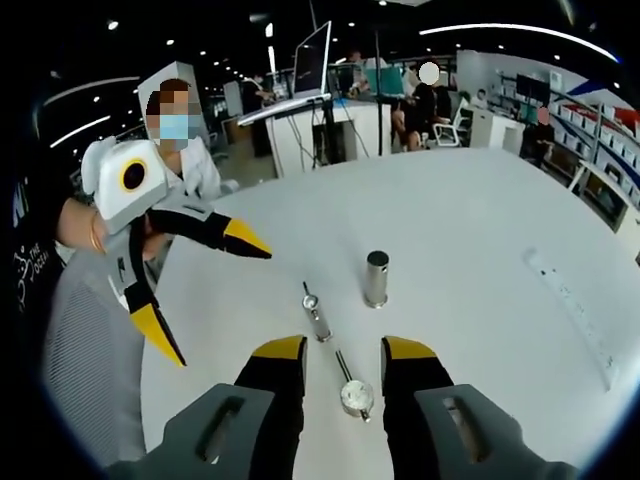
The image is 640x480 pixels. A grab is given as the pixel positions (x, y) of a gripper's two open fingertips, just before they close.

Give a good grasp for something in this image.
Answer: [[298, 326], [336, 313]]

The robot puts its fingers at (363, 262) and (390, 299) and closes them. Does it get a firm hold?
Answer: Yes

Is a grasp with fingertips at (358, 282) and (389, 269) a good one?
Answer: Yes

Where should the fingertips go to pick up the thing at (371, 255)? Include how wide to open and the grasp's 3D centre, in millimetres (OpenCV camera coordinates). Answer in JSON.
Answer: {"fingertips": [[356, 278], [397, 281]], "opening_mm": 41, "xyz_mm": [43, 35, 200]}

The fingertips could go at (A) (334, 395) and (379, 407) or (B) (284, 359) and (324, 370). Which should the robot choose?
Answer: A

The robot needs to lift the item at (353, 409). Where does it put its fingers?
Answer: [[327, 403], [384, 402]]

